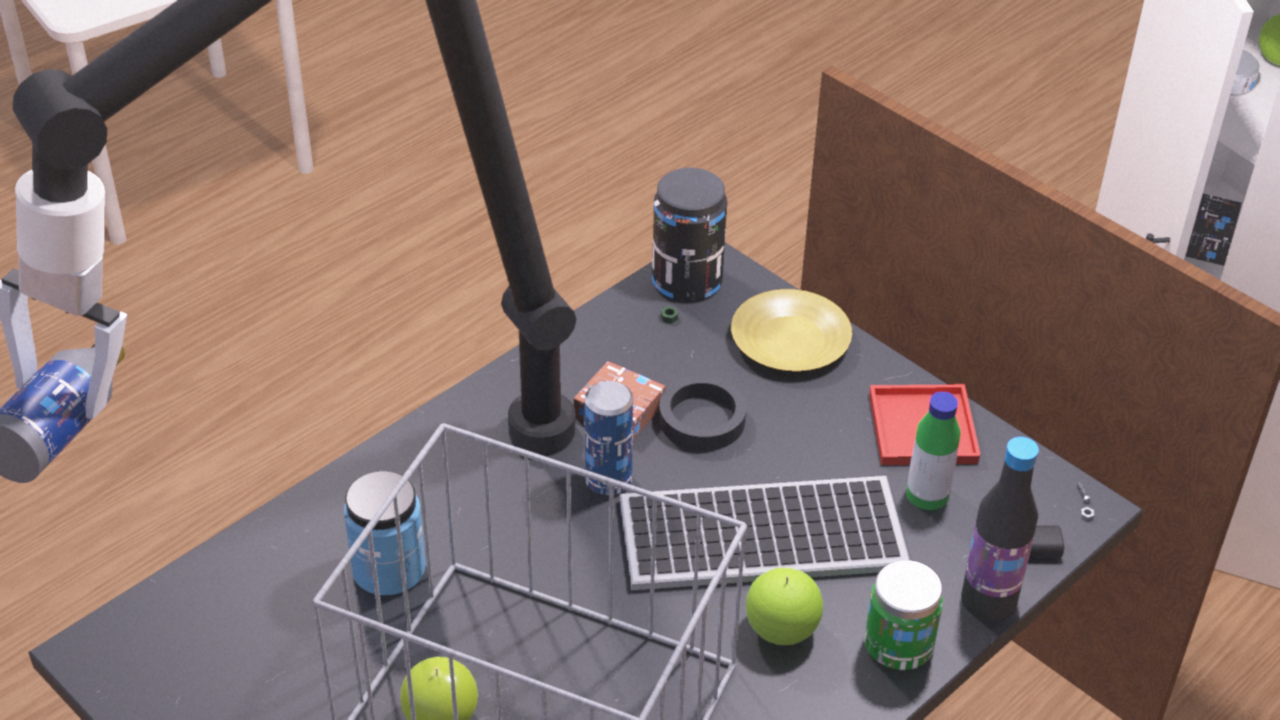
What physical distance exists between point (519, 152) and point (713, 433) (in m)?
1.596

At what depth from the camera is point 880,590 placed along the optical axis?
188.1 centimetres

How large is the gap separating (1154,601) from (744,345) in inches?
27.56

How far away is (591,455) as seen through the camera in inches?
81.17

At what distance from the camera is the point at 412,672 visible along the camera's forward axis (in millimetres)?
1841

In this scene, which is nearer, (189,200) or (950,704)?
(950,704)

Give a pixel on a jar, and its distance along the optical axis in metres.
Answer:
(689, 234), 2.261 metres

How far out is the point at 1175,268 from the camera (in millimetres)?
2197

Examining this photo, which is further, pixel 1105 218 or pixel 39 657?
pixel 1105 218

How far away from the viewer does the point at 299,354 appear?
3.204 meters

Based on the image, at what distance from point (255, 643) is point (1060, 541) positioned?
0.862 meters

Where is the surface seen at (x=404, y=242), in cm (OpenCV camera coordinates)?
(-42.9, -21.4, 342.5)

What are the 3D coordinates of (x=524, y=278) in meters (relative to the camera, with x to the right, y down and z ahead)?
(-0.121, -0.085, 1.970)

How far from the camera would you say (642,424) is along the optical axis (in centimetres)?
217.1

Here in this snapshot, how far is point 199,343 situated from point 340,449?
1.204 ft

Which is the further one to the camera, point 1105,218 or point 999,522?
point 1105,218

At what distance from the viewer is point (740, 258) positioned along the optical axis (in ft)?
7.884

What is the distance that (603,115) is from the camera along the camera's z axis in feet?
12.205
